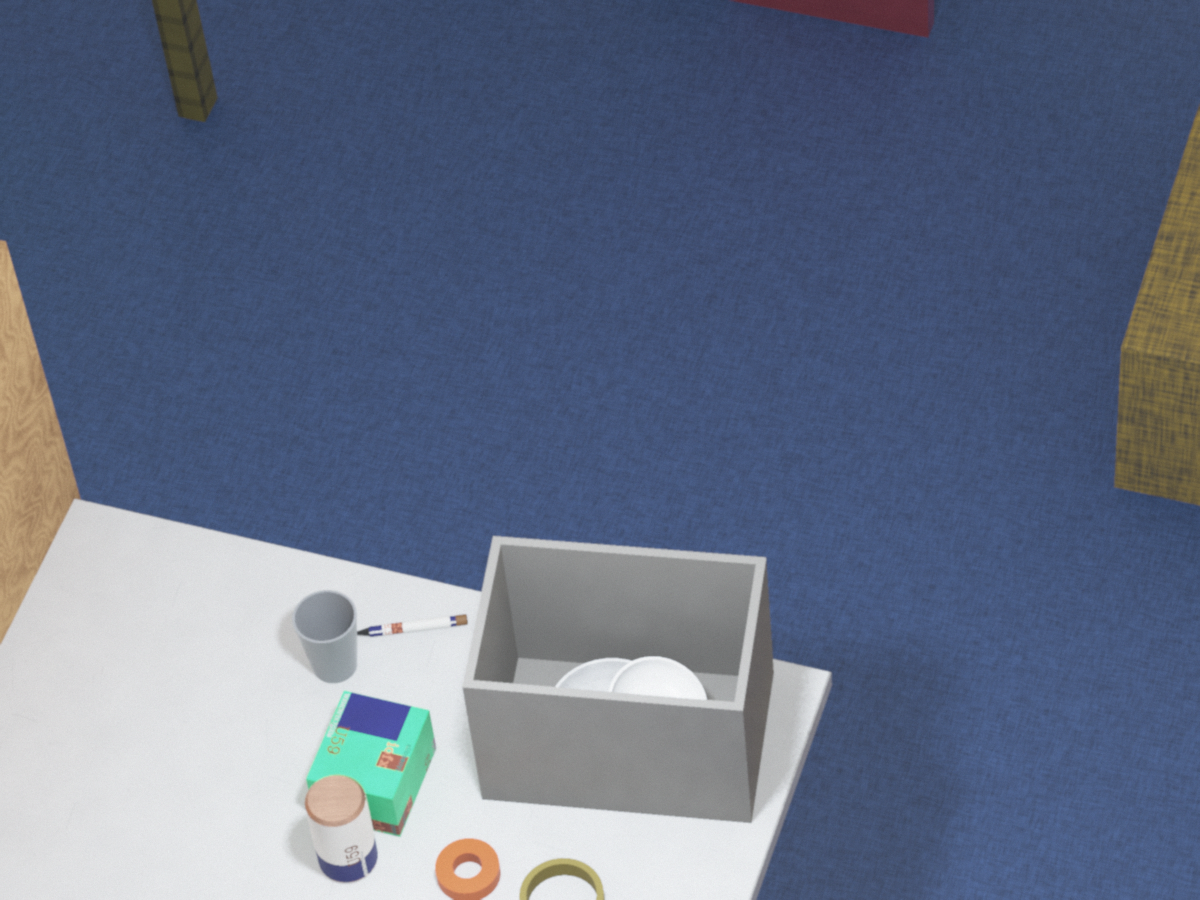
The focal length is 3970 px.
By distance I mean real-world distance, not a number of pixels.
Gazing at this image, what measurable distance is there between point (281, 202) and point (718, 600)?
1.643 m

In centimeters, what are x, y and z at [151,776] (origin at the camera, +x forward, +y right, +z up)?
(443.4, -50.1, -36.5)

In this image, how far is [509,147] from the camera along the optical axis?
5.818 metres

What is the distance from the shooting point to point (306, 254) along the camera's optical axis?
18.765 ft

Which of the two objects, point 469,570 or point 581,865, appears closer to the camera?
point 581,865

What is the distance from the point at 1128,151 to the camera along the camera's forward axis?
18.787 ft

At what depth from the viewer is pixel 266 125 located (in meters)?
5.880

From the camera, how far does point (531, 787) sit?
434.8 cm

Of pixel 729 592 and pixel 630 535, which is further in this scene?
pixel 630 535

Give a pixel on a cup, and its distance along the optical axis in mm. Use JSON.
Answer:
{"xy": [328, 634], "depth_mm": 4504}

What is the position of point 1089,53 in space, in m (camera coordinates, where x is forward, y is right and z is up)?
(5.849, 0.721, 0.584)

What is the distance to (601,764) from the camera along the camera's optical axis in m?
4.289

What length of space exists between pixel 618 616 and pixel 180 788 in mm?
525

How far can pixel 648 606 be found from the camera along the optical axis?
4.374m

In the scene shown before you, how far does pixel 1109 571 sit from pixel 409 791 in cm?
129.3

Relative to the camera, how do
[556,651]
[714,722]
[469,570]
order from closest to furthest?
[714,722] < [556,651] < [469,570]

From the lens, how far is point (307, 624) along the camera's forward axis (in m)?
4.472

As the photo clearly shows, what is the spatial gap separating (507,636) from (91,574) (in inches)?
20.95
